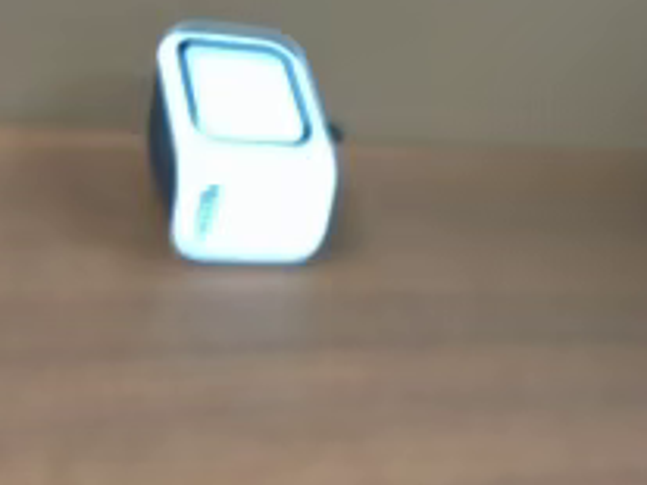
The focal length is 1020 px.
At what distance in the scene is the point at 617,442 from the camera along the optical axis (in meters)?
0.508

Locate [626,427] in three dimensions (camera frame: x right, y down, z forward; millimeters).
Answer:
(150, 92, 521)

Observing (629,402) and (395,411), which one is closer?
(395,411)

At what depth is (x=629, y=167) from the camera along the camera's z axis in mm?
820

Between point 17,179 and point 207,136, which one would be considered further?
point 17,179

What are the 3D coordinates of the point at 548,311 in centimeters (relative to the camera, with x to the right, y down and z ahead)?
(12.8, 4.0, 59.9)

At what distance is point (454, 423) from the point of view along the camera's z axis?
488 millimetres

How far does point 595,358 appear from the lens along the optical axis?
56.8 centimetres

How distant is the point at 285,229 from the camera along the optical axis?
21.90 inches

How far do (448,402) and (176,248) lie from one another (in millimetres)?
162

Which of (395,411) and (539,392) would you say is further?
(539,392)

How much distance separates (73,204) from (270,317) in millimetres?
137

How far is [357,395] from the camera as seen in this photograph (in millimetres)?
488

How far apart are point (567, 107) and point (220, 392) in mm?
441

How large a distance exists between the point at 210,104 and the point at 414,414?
0.653 ft

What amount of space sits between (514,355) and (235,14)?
0.914 ft

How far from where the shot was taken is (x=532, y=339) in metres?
0.571

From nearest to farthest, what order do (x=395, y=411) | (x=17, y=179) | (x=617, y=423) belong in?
(x=395, y=411), (x=617, y=423), (x=17, y=179)

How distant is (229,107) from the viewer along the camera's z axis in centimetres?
55.5

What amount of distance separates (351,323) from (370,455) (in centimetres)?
9.9

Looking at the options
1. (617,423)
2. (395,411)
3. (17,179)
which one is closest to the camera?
(395,411)

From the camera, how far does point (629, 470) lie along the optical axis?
0.492m

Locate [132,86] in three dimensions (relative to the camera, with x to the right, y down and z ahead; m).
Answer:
(-0.125, -0.101, 0.652)
